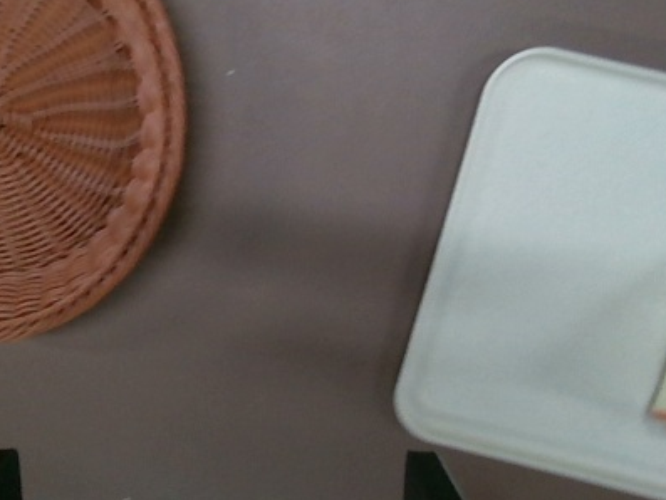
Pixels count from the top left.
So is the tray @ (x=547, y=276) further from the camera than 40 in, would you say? no
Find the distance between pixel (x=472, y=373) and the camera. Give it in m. 0.455 m
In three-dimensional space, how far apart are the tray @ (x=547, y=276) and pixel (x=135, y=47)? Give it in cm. 30.0 cm
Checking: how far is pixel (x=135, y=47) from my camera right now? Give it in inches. 15.3 in
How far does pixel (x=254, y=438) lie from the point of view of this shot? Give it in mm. 472 mm
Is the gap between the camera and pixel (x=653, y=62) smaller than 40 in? yes
